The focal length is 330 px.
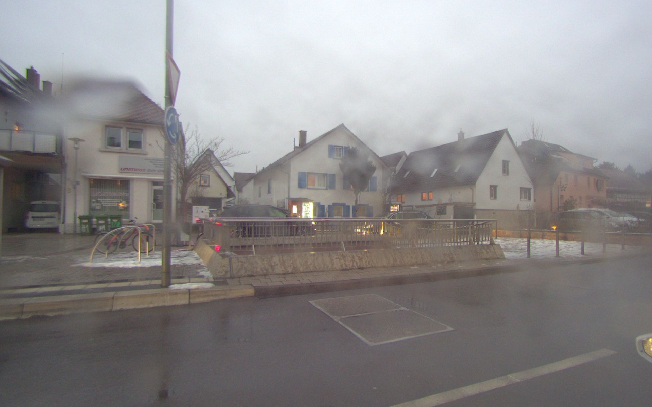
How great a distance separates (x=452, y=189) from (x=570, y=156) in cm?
2553

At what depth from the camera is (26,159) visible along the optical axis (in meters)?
17.4

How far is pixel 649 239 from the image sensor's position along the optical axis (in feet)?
44.9

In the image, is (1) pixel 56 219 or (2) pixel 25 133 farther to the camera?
(2) pixel 25 133

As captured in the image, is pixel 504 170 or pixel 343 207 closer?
pixel 343 207

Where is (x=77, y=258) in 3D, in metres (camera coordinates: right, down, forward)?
(-6.01, 1.23, 8.03)

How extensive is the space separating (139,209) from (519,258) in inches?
764

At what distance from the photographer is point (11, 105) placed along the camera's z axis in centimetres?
1898

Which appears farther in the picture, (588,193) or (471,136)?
(588,193)

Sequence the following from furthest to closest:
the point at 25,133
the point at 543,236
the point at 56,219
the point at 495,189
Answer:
the point at 495,189 > the point at 25,133 > the point at 56,219 > the point at 543,236

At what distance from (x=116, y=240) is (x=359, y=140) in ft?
64.7

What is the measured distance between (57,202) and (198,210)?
7.74 metres

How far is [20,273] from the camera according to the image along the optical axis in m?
6.13

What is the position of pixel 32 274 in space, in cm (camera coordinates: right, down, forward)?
(-547, 121, 618)

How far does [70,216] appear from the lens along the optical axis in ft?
60.0

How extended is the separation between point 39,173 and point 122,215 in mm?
7071

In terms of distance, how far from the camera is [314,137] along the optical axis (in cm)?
2557

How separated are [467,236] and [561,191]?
41655mm

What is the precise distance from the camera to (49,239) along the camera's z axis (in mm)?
18869

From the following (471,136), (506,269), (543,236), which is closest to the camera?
(506,269)

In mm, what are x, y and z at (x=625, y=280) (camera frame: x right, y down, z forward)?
(6239, 1517, 7036)

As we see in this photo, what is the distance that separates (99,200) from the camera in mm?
18989

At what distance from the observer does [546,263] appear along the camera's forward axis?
8982 mm
